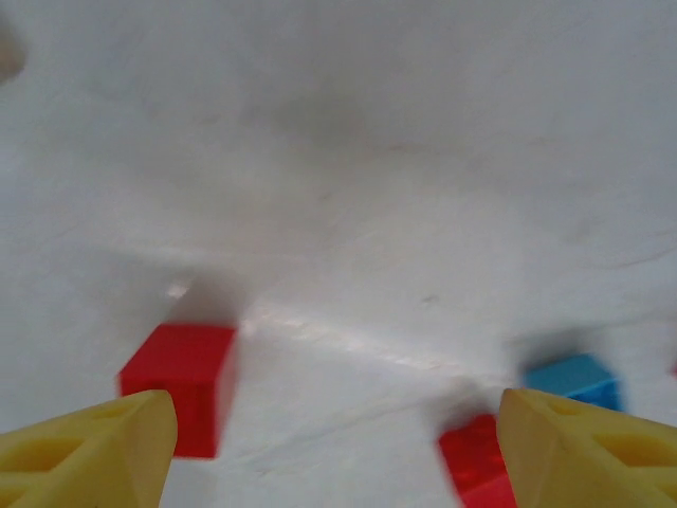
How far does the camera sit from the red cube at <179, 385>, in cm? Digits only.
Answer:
13.4
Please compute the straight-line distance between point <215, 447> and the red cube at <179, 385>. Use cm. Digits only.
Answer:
2.5
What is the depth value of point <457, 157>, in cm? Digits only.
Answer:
15.8
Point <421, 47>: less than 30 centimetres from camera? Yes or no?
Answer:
yes
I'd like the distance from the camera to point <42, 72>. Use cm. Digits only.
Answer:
14.5
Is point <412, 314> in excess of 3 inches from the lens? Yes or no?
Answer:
yes
